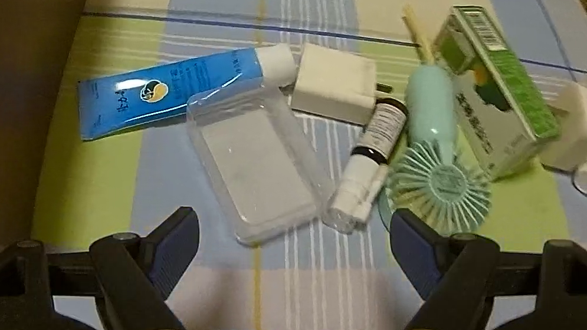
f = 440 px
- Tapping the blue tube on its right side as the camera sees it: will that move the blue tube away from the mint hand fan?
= yes
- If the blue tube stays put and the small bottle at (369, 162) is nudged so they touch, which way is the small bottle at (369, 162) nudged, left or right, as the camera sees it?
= left
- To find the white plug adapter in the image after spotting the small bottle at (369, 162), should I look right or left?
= right
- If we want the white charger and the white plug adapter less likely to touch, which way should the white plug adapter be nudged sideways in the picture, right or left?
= right
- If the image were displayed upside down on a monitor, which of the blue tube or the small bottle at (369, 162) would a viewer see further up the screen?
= the small bottle
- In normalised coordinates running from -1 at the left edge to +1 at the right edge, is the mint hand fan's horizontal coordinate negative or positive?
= positive
